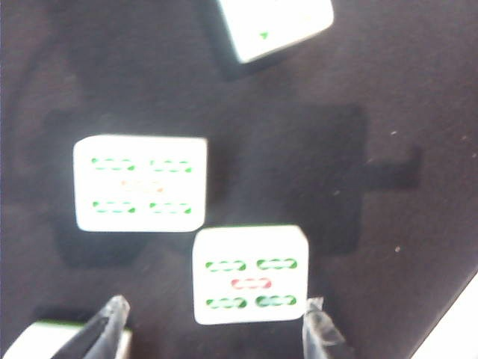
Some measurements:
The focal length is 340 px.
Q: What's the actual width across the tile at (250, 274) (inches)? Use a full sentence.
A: The physical width of the tile at (250, 274) comes out to 1.8 in.
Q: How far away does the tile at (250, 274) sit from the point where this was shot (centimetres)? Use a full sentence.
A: The depth of the tile at (250, 274) is 13.3 cm.
